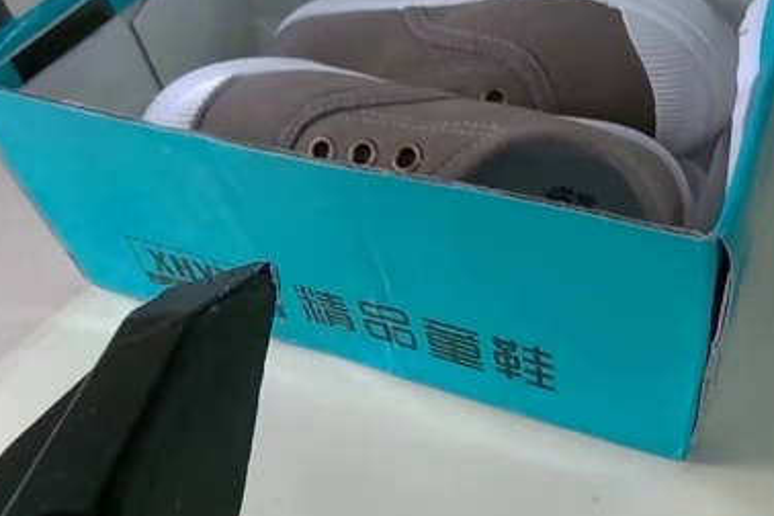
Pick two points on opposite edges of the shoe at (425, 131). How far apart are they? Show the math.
True span ≈ 13.6 cm
Edge pixels: (175, 82), (691, 185)
Span in the image = √((691 − 175)² + (185 − 82)²) = 526 px
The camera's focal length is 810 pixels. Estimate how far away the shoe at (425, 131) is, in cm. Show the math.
Distance = focal length × true span ÷ span in the image = 810 × 13.6 ÷ 526 = 20.9 cm
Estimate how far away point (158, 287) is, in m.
0.229
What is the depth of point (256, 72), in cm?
20.9
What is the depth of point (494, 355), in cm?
18.5
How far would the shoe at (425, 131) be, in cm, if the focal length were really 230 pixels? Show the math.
Distance = focal length × true span ÷ span in the image = 230 × 13.6 ÷ 526 = 5.9 cm
